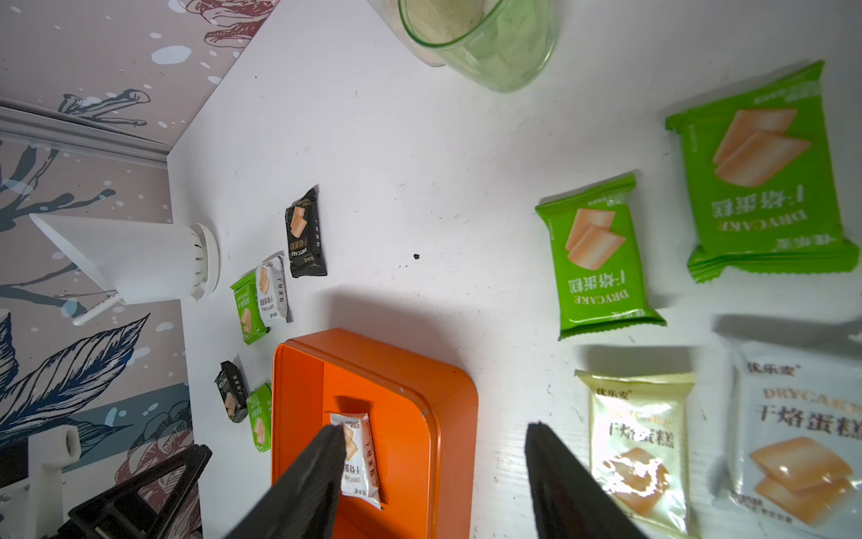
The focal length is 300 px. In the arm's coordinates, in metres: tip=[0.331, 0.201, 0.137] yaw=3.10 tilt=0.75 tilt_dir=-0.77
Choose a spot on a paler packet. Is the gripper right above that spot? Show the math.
Paler packet: pixel (639, 433)
Going straight down, the gripper lands at: (543, 351)
Error right in the picture ≈ 0.052 m
Error up in the picture ≈ -0.030 m
Picture right, in the arm's axes = (cos(yaw), sin(yaw)) = (cos(3.10), sin(3.10)) = (-0.999, 0.042)
Picture up, in the arm's axes = (-sin(yaw), cos(yaw)) = (-0.042, -0.999)
Move = error right × picture right + error up × picture up = 0.052 × (-0.999, 0.042) + (-0.030) × (-0.042, -0.999) = (-0.051, 0.032) m
Target = tip + move = (0.331, 0.201) + (-0.051, 0.032) = (0.280, 0.233) m
Distance to move = √((-0.051)² + 0.032²) = 0.060 m
Lined up (within 0.02 m)? 0.060 ≥ 0.02, so no
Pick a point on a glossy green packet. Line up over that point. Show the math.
Glossy green packet: pixel (594, 244)
Going straight down, the gripper lands at: (543, 351)
Error right in the picture ≈ 0.032 m
Error up in the picture ≈ 0.064 m
Picture right, in the arm's axes = (cos(yaw), sin(yaw)) = (cos(3.10), sin(3.10)) = (-0.999, 0.042)
Picture up, in the arm's axes = (-sin(yaw), cos(yaw)) = (-0.042, -0.999)
Move = error right × picture right + error up × picture up = 0.032 × (-0.999, 0.042) + 0.064 × (-0.042, -0.999) = (-0.035, -0.063) m
Target = tip + move = (0.331, 0.201) + (-0.035, -0.063) = (0.296, 0.138) m
Distance to move = √((-0.035)² + (-0.063)²) = 0.072 m
Lined up before the move (within 0.02 m)? 0.072 ≥ 0.02, so no
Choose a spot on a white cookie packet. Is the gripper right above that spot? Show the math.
White cookie packet: pixel (360, 485)
Going straight down, the gripper lands at: (543, 351)
Error right in the picture ≈ -0.159 m
Error up in the picture ≈ -0.136 m
Picture right, in the arm's axes = (cos(yaw), sin(yaw)) = (cos(3.10), sin(3.10)) = (-0.999, 0.042)
Picture up, in the arm's axes = (-sin(yaw), cos(yaw)) = (-0.042, -0.999)
Move = error right × picture right + error up × picture up = -0.159 × (-0.999, 0.042) + (-0.136) × (-0.042, -0.999) = (0.165, 0.129) m
Target = tip + move = (0.331, 0.201) + (0.165, 0.129) = (0.496, 0.330) m
Distance to move = √(0.165² + 0.129²) = 0.209 m
Lined up (within 0.02 m)? 0.209 ≥ 0.02, so no
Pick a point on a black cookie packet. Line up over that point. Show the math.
Black cookie packet: pixel (301, 216)
Going straight down, the gripper lands at: (543, 351)
Error right in the picture ≈ -0.251 m
Error up in the picture ≈ 0.104 m
Picture right, in the arm's axes = (cos(yaw), sin(yaw)) = (cos(3.10), sin(3.10)) = (-0.999, 0.042)
Picture up, in the arm's axes = (-sin(yaw), cos(yaw)) = (-0.042, -0.999)
Move = error right × picture right + error up × picture up = -0.251 × (-0.999, 0.042) + 0.104 × (-0.042, -0.999) = (0.246, -0.114) m
Target = tip + move = (0.331, 0.201) + (0.246, -0.114) = (0.577, 0.087) m
Distance to move = √(0.246² + (-0.114)²) = 0.271 m
Lined up before the move (within 0.02 m)? 0.271 ≥ 0.02, so no
